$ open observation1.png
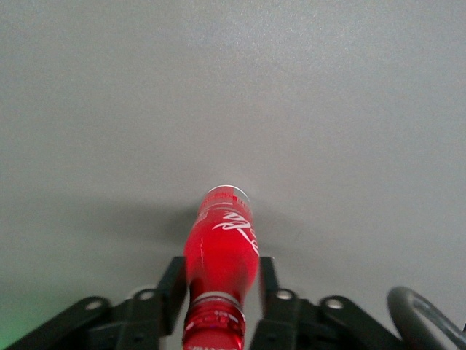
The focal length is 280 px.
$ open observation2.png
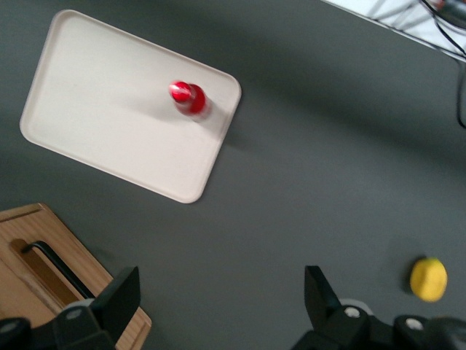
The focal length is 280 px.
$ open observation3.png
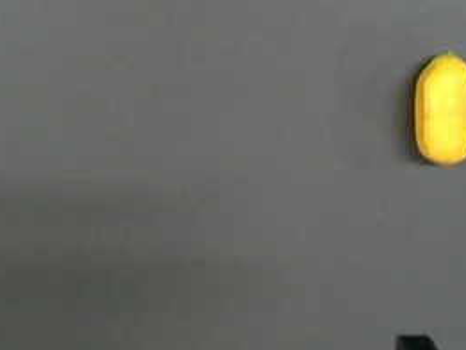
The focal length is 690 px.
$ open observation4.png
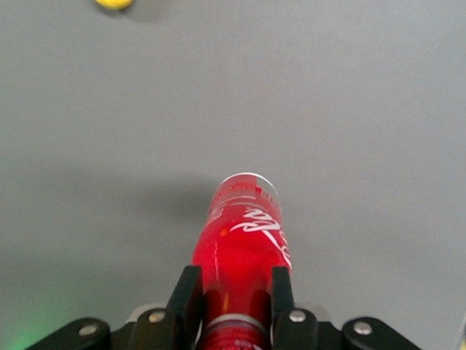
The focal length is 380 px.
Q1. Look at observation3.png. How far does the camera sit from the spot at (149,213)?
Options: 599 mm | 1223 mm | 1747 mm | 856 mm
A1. 599 mm

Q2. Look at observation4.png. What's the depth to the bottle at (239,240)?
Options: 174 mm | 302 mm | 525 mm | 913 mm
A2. 174 mm

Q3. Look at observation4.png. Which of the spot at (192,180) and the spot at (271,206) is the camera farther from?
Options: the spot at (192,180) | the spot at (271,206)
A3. the spot at (192,180)

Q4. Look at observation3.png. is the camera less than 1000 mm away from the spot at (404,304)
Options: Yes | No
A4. Yes

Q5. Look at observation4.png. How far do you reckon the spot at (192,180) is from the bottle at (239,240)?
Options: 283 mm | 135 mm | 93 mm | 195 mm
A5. 283 mm

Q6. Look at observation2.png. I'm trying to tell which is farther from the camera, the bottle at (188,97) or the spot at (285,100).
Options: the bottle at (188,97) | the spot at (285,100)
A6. the spot at (285,100)

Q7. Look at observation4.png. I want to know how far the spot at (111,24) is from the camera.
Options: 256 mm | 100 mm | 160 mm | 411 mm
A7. 411 mm

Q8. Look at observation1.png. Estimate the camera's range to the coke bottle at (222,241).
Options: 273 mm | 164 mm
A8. 164 mm

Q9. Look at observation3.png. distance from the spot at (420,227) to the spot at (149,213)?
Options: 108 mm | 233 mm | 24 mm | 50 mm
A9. 233 mm

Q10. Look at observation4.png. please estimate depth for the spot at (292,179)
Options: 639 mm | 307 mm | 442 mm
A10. 442 mm

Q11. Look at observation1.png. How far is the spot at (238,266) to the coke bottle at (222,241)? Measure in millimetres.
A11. 18 mm

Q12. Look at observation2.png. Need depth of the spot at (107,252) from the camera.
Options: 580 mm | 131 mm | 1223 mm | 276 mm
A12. 580 mm

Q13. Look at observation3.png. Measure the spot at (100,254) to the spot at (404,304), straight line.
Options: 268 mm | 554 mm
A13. 268 mm

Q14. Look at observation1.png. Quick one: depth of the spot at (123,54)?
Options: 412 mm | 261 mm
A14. 261 mm

